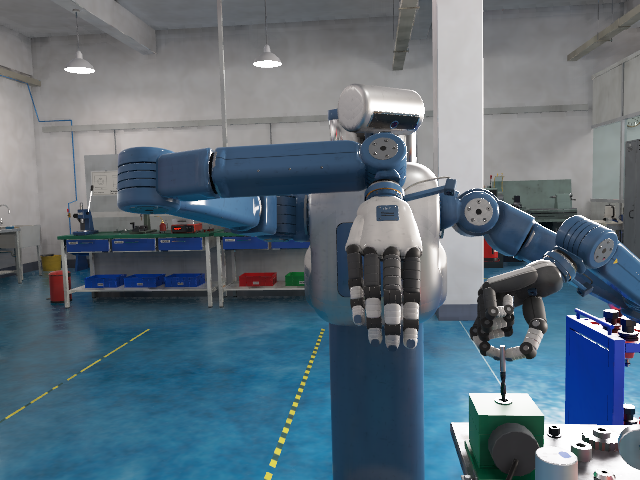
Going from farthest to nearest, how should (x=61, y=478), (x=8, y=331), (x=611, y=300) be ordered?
(x=8, y=331)
(x=61, y=478)
(x=611, y=300)

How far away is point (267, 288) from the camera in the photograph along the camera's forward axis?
6.229 meters

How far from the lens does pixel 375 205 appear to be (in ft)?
2.803

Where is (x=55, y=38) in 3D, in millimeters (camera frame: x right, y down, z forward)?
(-4756, -3623, 9845)

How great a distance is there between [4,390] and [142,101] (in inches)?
279.91

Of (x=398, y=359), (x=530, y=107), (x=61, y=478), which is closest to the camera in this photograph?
(x=398, y=359)

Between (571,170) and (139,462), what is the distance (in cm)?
855.7

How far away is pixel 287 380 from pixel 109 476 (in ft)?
4.707

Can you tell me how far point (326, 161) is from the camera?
0.909 metres

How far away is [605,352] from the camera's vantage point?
1.825 meters

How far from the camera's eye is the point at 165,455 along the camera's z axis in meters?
2.690

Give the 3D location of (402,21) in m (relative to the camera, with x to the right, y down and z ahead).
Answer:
(0.996, -2.638, 6.611)

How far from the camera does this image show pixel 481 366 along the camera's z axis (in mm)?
3907

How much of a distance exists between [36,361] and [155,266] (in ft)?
8.879

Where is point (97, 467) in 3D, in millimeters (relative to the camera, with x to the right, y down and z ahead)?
(-1052, 1076, 2589)

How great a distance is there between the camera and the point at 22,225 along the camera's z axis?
9.233 m

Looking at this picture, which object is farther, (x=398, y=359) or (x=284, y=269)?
(x=284, y=269)

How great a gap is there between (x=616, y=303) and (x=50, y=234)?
34.679 ft

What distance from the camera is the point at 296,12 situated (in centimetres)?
890.8

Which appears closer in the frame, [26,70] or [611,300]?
[611,300]

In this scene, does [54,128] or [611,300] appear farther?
[54,128]

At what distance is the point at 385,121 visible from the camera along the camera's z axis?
1.323 metres

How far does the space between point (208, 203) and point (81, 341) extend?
4.350m
